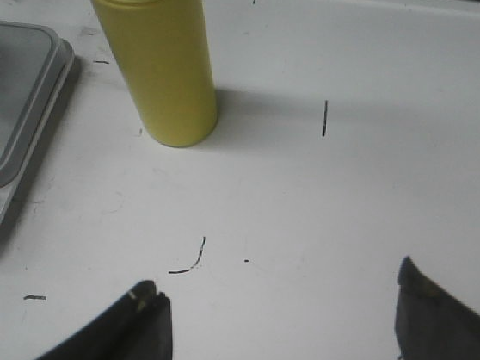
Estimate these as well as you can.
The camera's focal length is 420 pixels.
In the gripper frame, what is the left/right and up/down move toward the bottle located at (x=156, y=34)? left 7.0 centimetres and up 7.0 centimetres
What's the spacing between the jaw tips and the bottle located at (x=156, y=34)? ~18.8 centimetres
